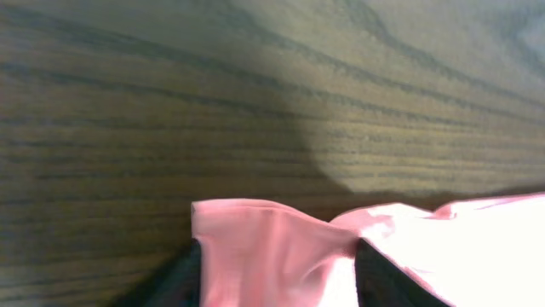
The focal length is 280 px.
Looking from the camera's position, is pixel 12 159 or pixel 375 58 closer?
pixel 12 159

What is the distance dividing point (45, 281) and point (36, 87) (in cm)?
6.1

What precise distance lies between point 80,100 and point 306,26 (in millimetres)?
93

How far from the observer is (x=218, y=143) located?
4.17 inches

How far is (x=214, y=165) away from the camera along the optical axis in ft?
0.345

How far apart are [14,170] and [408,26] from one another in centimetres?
17.5

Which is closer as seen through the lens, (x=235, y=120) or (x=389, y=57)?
(x=235, y=120)

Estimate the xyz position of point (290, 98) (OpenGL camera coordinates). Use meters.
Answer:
(0.007, 0.023, -0.117)

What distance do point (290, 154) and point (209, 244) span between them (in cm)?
4.7

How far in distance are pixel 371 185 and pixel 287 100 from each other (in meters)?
0.055

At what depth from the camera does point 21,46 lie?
0.087 meters

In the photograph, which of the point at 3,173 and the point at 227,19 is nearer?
the point at 3,173

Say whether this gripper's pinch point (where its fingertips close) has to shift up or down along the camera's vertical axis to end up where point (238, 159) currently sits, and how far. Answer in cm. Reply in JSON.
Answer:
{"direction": "up", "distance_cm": 3.1}

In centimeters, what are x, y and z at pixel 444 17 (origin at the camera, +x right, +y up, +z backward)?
(9.3, 7.5, -15.0)

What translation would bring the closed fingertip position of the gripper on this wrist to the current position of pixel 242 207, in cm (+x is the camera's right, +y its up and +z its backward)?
(-1.2, 1.3, -1.1)

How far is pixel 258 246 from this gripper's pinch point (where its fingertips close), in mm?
14

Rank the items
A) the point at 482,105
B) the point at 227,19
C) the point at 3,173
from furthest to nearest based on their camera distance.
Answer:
the point at 482,105
the point at 227,19
the point at 3,173

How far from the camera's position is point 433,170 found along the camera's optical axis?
141mm

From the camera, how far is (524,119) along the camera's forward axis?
0.167m

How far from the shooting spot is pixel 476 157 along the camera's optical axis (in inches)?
5.98

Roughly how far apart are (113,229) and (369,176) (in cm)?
10.5

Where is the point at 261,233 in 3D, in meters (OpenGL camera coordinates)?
(-0.005, -0.031, -0.108)

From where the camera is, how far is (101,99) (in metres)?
0.094

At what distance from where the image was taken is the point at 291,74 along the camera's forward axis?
0.118m

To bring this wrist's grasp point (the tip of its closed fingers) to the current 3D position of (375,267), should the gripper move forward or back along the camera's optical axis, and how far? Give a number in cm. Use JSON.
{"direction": "back", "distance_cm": 2.4}

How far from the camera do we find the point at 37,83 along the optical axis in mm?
88

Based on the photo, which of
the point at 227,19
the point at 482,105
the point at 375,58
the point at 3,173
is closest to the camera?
the point at 3,173
